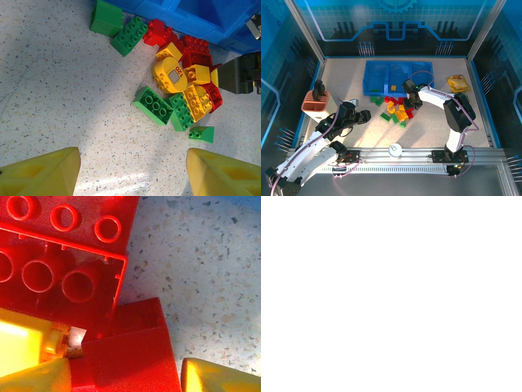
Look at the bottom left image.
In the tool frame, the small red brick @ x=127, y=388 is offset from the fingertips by 1 millimetre to the right, 1 millimetre down and 8 millimetres back.
